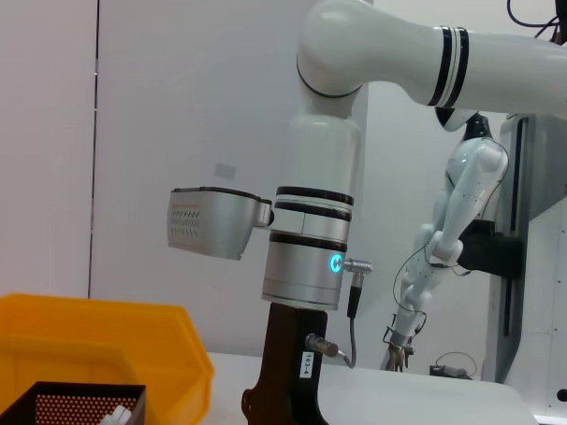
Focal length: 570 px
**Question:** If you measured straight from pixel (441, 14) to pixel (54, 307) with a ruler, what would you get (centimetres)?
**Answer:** roughly 197.7 cm

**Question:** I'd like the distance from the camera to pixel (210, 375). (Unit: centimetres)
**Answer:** roughly 54.6 cm

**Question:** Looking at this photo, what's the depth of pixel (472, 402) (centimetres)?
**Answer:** roughly 66.4 cm

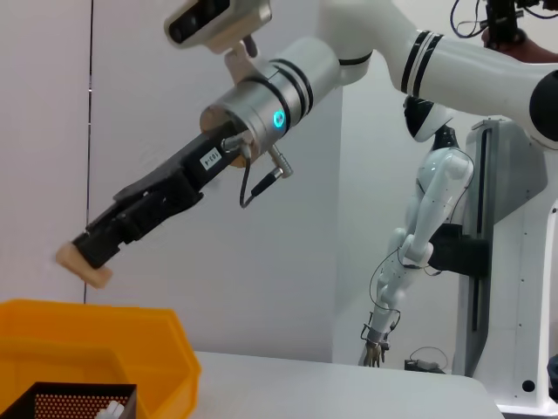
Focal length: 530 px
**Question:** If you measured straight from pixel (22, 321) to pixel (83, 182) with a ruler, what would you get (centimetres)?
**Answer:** roughly 31.7 cm

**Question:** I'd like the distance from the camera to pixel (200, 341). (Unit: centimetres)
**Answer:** roughly 84.0 cm

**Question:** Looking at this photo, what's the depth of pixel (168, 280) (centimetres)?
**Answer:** roughly 84.4 cm

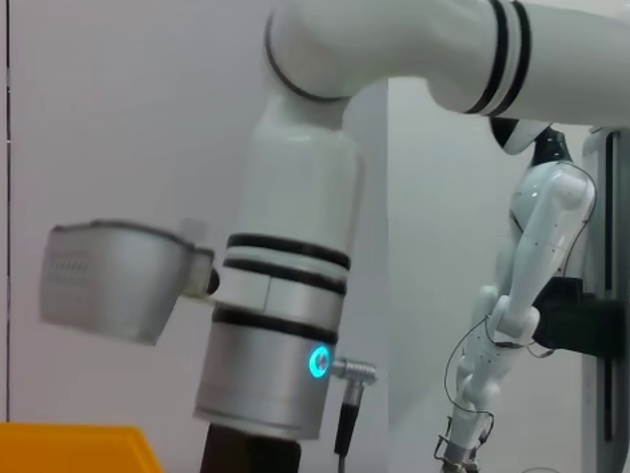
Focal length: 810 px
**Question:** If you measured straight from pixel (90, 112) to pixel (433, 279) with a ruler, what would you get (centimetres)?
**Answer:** roughly 154.5 cm

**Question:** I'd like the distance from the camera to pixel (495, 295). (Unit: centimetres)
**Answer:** roughly 202.3 cm

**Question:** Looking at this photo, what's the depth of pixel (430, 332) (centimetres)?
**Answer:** roughly 227.1 cm

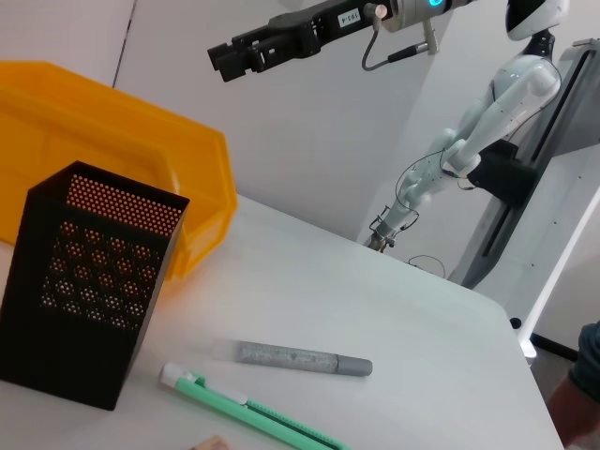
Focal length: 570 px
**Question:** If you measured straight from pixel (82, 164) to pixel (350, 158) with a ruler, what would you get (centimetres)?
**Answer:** roughly 48.9 cm

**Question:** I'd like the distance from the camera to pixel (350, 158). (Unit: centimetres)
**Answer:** roughly 78.4 cm

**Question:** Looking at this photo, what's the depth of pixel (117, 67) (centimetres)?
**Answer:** roughly 80.0 cm

